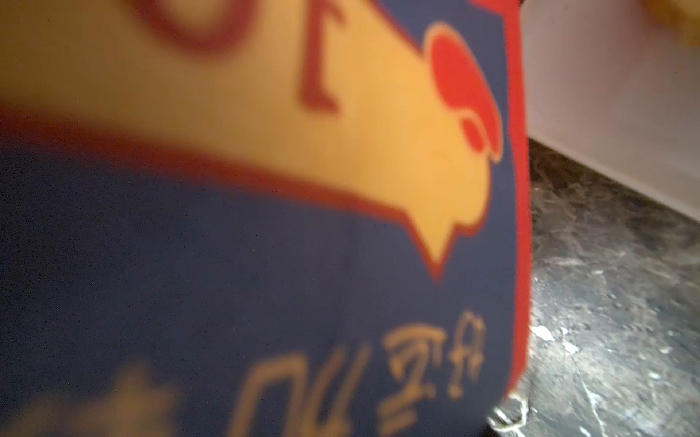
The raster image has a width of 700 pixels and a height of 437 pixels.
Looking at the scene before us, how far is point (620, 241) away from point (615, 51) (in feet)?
0.256

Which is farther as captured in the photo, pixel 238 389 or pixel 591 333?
pixel 591 333

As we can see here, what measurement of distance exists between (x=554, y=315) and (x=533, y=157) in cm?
8.3

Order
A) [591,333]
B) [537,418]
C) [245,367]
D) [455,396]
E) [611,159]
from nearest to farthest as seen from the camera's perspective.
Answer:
[245,367] < [455,396] < [611,159] < [591,333] < [537,418]

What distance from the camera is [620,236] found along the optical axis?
113mm

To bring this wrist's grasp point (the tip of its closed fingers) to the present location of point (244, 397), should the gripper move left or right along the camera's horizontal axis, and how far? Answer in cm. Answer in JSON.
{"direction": "left", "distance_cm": 2.3}

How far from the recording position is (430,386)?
0.076 m

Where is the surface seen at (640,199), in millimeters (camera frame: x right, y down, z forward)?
(127, -7, 107)

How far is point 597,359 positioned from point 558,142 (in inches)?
4.19

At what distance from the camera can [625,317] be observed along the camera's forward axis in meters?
0.116

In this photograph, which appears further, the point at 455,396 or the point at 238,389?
the point at 455,396

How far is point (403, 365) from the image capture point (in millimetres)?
73

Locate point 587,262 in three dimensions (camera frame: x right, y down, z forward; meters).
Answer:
(0.119, 0.021, 0.123)

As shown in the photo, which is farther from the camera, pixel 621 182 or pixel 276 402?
pixel 621 182

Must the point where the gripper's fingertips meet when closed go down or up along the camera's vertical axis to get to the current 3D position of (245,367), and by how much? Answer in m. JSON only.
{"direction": "up", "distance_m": 0.018}

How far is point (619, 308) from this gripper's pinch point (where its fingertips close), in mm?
133

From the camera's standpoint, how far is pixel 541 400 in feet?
0.485

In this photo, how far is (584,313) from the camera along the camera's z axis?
127mm

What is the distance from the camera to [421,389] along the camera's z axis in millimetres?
76

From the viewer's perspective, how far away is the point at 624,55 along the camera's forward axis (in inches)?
3.97

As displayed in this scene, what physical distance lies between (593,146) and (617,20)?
4.8cm

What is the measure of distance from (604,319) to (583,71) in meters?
0.112

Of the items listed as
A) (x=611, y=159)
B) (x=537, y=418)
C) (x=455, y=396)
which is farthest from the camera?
(x=537, y=418)

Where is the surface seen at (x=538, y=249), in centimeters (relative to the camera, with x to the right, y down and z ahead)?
(10.6, 1.7, 13.7)

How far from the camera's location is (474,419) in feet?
0.286

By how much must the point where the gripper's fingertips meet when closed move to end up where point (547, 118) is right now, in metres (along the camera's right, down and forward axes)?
(0.099, -0.096, 0.027)

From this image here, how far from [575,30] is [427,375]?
0.493 feet
